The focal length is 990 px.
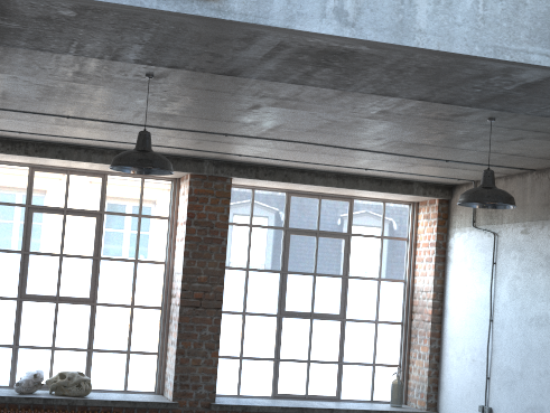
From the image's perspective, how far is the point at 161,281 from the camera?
521 inches

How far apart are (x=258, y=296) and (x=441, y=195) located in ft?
9.35

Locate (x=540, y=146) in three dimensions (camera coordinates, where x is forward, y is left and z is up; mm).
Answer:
(9741, -2609, 594)

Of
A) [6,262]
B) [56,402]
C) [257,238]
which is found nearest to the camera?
[56,402]

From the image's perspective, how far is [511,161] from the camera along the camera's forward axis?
35.8 ft

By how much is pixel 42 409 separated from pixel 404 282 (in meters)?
5.33

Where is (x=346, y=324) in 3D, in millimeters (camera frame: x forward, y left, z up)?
(13883, -1004, -1647)

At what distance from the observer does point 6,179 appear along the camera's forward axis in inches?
503

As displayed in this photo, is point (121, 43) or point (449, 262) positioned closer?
point (121, 43)

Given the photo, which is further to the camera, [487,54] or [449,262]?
[449,262]

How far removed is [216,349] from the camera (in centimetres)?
1258

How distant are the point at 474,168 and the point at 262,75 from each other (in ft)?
22.5

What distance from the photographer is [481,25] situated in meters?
4.53

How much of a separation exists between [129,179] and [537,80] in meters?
8.90

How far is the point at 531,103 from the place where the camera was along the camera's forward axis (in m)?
5.47

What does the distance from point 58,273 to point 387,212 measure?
4.65m

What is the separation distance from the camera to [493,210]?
12.3 m

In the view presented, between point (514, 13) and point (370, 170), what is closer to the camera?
point (514, 13)

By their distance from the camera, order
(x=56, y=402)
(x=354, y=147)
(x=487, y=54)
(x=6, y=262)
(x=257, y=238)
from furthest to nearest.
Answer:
(x=257, y=238)
(x=6, y=262)
(x=56, y=402)
(x=354, y=147)
(x=487, y=54)

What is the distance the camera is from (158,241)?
13245 mm

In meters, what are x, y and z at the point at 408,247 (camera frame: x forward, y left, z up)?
(14.17, -1.90, -0.59)

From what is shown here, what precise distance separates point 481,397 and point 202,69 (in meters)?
8.13

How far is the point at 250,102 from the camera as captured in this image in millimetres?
8560
